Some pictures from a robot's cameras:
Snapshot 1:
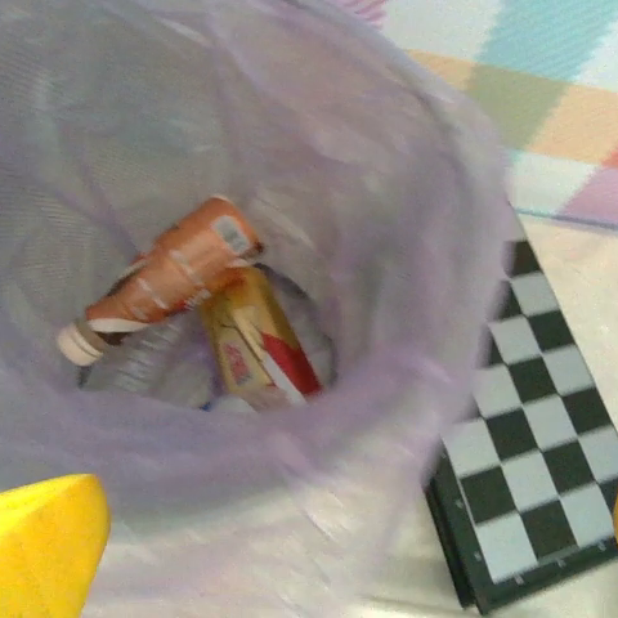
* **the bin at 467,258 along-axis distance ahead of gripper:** 120mm
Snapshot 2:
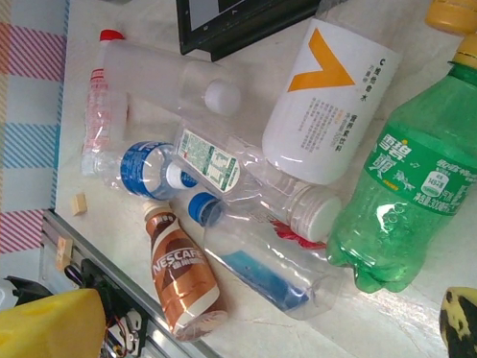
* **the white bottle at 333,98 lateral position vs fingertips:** 40mm to the right
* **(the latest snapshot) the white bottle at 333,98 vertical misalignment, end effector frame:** 6mm up
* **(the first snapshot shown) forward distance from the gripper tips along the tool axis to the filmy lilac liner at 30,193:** 221mm
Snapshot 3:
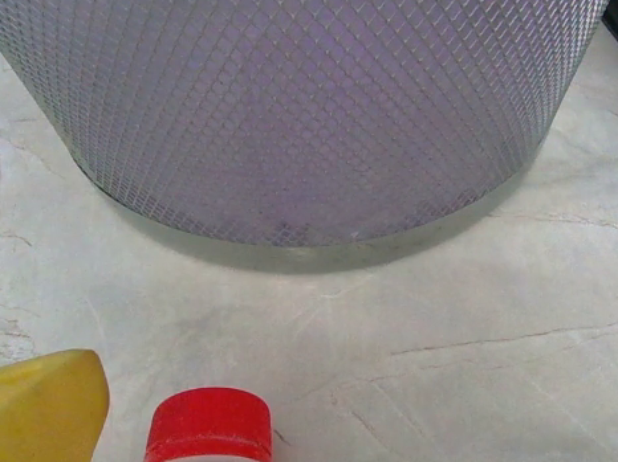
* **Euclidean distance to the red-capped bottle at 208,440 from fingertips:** 48mm
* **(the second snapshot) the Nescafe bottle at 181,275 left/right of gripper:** left
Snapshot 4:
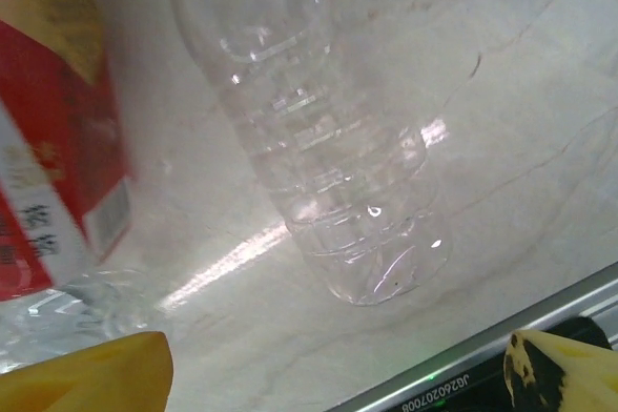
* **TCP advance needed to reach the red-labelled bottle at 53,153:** 36mm
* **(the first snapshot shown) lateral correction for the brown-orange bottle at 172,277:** 132mm to the left
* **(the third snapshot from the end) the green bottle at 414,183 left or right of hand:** right
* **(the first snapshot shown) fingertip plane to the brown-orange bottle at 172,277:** 267mm
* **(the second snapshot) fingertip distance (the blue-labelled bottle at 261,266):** 205mm
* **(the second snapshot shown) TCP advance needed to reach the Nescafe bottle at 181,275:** 217mm
